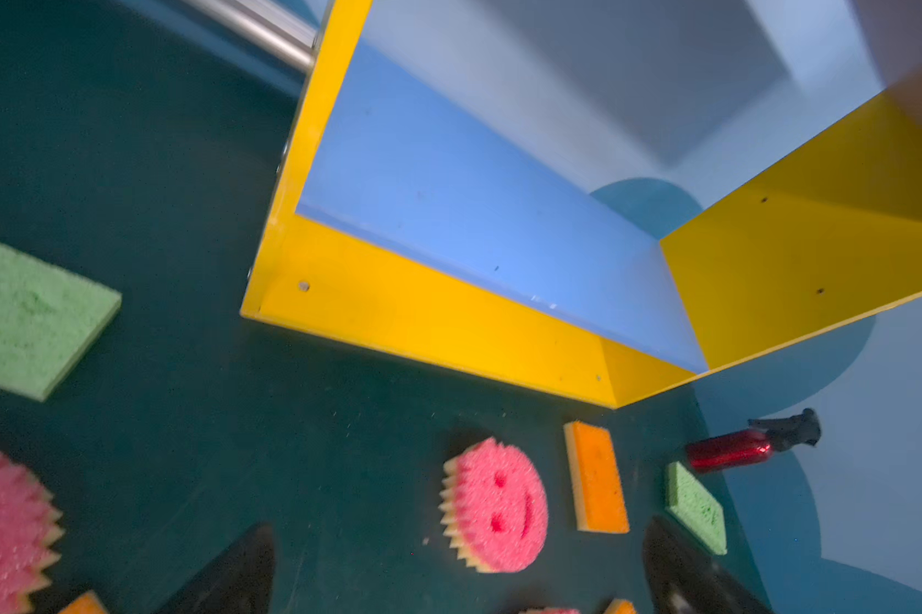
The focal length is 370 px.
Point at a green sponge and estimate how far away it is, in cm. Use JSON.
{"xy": [24, 316], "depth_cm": 21.6}
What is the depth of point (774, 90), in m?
0.47
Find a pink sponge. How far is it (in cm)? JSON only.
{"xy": [493, 497], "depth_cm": 32.5}
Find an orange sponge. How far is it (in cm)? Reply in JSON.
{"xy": [589, 444], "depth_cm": 45.6}
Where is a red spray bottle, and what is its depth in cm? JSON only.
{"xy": [750, 446], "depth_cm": 56.0}
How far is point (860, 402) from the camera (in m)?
0.58
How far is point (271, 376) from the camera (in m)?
0.30
